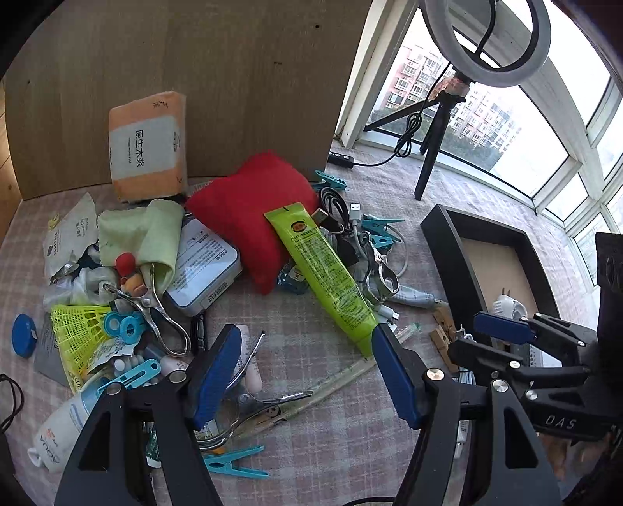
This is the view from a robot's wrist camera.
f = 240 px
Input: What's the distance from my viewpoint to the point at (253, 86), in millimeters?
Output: 203 mm, roughly.
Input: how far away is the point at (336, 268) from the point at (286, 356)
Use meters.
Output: About 0.088 m, straight-line.
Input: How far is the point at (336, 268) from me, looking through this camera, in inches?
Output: 8.3 in, roughly.
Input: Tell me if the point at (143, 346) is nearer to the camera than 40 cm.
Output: yep
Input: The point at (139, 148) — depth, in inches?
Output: The camera is 6.7 in from the point at (139, 148).
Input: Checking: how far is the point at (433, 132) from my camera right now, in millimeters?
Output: It's about 296 mm away.
